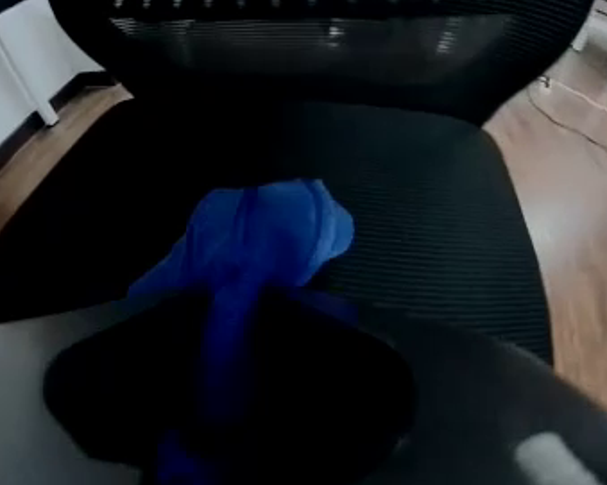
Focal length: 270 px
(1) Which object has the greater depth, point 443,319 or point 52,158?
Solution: point 52,158
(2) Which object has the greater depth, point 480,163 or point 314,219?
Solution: point 480,163
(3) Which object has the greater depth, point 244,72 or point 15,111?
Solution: point 15,111
